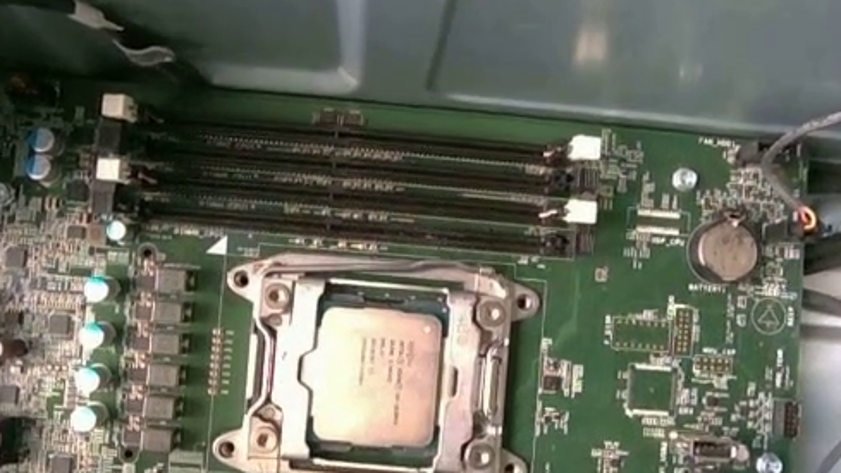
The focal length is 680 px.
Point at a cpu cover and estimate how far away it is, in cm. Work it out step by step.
Position in the image: (272, 368)
Edge pixels: (253, 367), (505, 388)
Apparent size = √((505 − 253)² + (388 − 367)²) = 253 px
Real size ≈ 8.2 cm
Depth = focal length × real size / apparent size = 680 × 8.2 / 253 = 22.0 cm
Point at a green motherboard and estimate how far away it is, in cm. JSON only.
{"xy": [649, 401], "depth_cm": 22.8}
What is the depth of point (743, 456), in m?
0.217
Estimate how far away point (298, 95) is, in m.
0.232
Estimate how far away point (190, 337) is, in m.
0.224
